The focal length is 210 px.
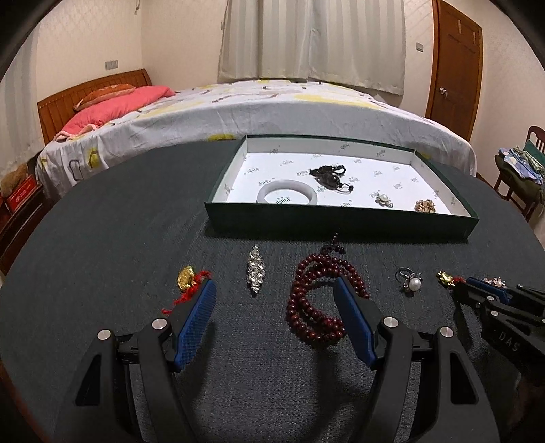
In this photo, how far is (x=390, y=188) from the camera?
27.3 cm

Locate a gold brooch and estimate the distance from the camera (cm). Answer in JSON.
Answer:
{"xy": [425, 206], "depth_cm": 22.9}

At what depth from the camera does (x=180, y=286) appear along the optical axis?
15.7 centimetres

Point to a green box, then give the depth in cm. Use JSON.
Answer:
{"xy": [341, 225], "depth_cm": 19.3}

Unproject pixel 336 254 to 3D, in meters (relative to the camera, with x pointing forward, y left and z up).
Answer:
(0.187, -0.057, -0.025)

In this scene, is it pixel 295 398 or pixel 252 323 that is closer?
pixel 295 398

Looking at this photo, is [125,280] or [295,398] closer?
[295,398]

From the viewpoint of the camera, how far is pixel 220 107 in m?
0.489

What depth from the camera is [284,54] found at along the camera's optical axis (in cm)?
130.7

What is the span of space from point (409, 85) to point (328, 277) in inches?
88.00

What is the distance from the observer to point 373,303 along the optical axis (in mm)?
87

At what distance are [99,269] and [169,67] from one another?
224.1 centimetres

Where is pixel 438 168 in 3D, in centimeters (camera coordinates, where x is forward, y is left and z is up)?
(40.5, -42.8, 15.7)

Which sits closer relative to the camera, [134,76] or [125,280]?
[125,280]

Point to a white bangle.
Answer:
[287, 194]

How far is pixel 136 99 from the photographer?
92.7 centimetres

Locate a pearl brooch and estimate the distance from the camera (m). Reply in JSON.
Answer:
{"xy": [384, 199], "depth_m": 0.242}

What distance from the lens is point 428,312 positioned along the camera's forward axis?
133 mm

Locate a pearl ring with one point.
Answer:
(410, 279)

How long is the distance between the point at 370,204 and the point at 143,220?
28.9 cm

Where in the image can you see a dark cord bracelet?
[330, 176]

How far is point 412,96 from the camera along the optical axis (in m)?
1.419

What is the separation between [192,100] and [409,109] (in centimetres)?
198.9
